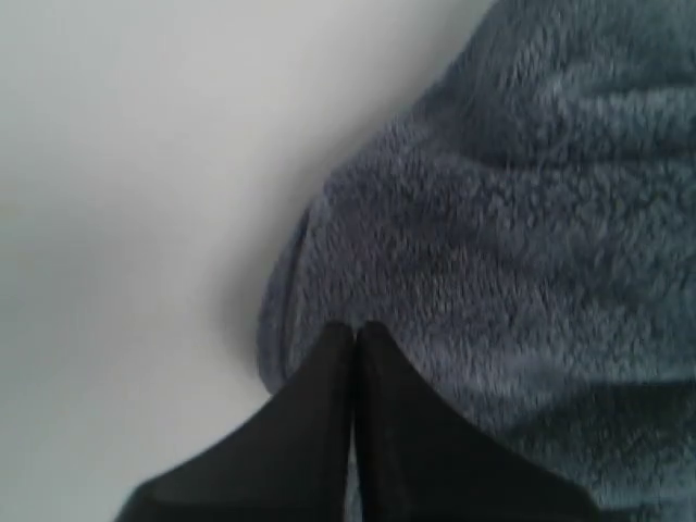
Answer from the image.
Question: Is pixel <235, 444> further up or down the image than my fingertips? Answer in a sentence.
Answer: Pixel <235, 444> is further down in the image.

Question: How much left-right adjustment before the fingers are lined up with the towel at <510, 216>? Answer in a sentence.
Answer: In the left-right direction, the towel at <510, 216> is displaced from the claw by 4.3 cm to the right.

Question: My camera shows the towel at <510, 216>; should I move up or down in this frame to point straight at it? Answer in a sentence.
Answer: In this camera frame, the fingers aim at the towel at <510, 216> once they move up.

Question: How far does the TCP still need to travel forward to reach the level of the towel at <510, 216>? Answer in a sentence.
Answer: The approach depth from the fingertips to the towel at <510, 216> is about 3.7 cm.

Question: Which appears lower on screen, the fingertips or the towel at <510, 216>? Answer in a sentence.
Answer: The fingertips are lower in the frame.

